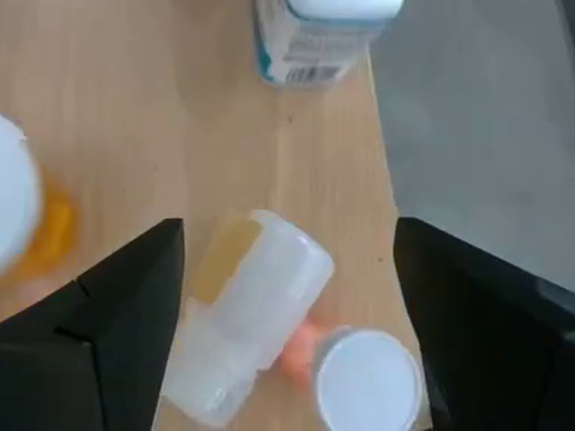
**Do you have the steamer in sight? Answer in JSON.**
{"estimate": false}

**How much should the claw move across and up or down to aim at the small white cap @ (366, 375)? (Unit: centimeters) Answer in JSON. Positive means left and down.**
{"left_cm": -1.7, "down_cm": 3.3}

